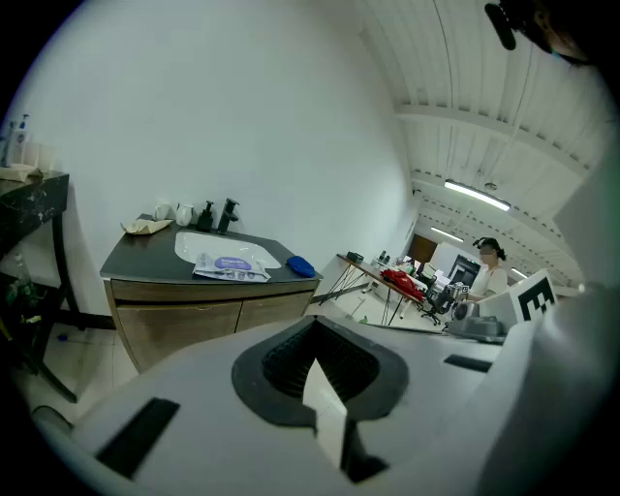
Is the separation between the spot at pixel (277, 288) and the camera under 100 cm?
Yep.

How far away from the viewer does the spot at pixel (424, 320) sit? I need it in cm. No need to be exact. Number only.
291

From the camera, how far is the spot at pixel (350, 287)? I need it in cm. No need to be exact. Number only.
260

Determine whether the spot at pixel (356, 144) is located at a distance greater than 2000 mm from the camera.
Nope.

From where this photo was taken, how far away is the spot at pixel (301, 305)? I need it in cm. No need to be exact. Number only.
70

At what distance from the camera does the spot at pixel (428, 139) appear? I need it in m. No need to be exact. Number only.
1.67

